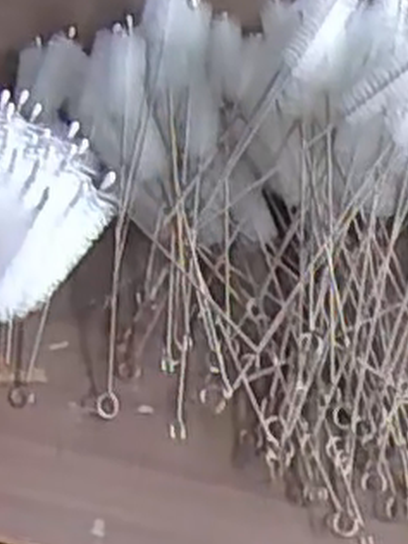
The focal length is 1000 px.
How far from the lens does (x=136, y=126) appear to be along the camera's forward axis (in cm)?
49.5

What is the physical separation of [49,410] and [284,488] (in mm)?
107

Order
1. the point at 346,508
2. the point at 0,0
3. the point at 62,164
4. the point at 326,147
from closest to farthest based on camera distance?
the point at 62,164, the point at 346,508, the point at 326,147, the point at 0,0

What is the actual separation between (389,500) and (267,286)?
106mm

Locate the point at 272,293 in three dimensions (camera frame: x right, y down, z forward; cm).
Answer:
(3.2, 1.0, 46.3)

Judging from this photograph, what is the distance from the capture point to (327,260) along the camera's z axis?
452mm

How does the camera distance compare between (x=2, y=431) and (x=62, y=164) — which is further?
(x=2, y=431)

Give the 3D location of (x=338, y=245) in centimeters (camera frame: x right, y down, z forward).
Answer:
(6.2, -1.2, 45.8)

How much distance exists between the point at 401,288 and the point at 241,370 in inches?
3.39

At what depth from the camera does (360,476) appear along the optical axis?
428 millimetres

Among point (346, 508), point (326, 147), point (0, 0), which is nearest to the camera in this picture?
point (346, 508)

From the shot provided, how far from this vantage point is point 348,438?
42.9 centimetres

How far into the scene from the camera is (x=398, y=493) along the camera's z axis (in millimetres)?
430

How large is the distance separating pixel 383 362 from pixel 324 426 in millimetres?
40

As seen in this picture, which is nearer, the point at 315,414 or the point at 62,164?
the point at 62,164

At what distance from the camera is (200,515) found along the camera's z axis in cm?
42.4

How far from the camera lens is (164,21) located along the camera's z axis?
1.692 feet

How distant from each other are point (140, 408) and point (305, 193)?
0.12 metres

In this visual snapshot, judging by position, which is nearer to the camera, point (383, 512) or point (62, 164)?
point (62, 164)

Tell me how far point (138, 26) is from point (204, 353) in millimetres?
181

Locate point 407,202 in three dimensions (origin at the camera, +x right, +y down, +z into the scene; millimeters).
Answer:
(97, -33, 475)

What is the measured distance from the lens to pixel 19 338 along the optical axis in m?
0.46

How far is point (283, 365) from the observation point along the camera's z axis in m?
0.45
